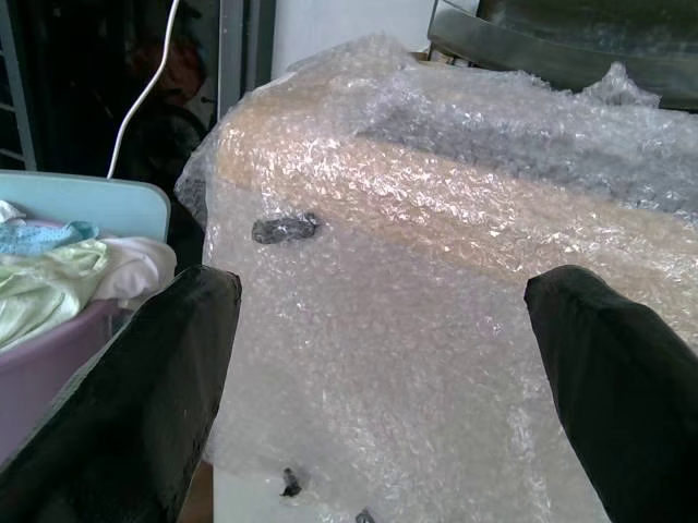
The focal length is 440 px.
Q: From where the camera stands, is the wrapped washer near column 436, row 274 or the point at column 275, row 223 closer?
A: the wrapped washer near column 436, row 274
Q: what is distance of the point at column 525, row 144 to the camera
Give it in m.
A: 0.252 meters
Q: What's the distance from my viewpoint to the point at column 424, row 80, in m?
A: 0.295 meters
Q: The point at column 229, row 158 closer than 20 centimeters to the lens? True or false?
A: false
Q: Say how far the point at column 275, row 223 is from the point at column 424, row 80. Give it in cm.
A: 13.8 centimeters
